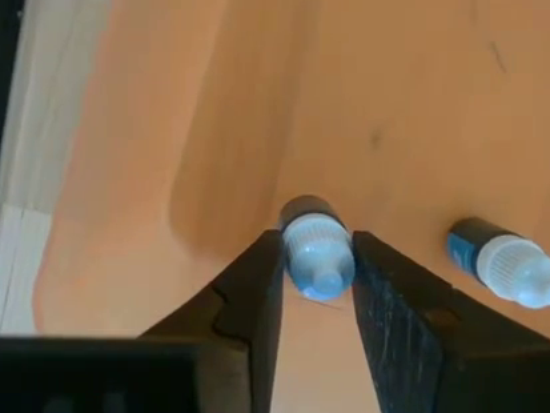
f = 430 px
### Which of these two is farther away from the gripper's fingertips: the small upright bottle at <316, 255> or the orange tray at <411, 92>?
orange tray

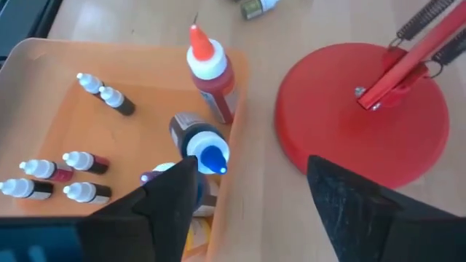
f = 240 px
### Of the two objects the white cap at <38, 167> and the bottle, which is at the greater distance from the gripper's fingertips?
white cap

